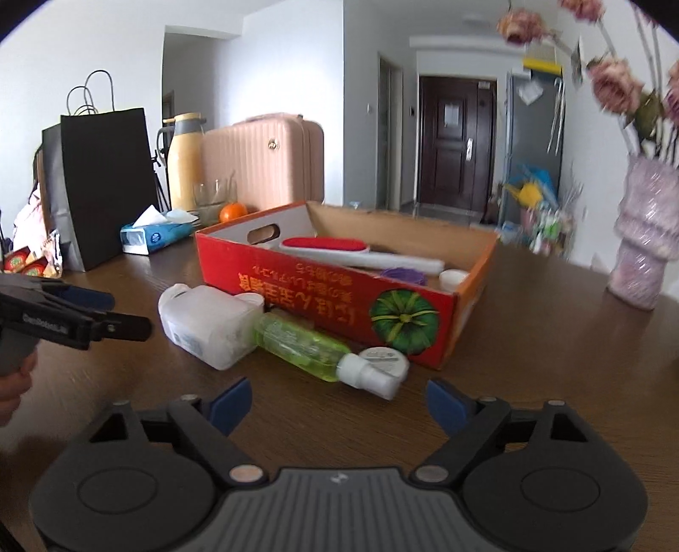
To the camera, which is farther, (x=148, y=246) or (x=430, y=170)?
(x=430, y=170)

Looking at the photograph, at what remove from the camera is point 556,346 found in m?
0.28

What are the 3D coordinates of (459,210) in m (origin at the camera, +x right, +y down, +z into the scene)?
(1.834, -1.494, 4.502)

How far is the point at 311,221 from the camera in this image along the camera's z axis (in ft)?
1.79

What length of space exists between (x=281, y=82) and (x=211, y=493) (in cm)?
350.8

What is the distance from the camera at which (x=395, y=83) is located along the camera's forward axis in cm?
338.9

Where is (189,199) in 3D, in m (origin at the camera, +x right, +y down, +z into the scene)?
(-0.433, -0.307, 0.793)

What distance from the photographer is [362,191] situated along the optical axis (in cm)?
329.2

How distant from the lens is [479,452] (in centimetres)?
6.4

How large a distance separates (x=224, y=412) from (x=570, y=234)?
7.092 feet

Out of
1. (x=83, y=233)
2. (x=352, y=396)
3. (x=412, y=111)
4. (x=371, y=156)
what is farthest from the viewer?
(x=412, y=111)

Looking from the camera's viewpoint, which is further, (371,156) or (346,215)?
(371,156)

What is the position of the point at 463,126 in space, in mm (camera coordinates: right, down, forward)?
(1814, -2673, 3887)

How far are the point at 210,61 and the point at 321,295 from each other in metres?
4.34

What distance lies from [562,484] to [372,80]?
146.56 inches

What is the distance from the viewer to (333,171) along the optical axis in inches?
111.83

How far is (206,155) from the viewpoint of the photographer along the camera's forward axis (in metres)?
0.69

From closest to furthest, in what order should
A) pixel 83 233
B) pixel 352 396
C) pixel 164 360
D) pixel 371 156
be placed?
pixel 352 396 < pixel 164 360 < pixel 83 233 < pixel 371 156

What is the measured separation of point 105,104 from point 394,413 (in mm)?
3124

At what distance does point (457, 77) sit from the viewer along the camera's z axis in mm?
3537

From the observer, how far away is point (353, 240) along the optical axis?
1.518ft

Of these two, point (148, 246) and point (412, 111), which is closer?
point (148, 246)

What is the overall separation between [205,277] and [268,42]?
3507mm
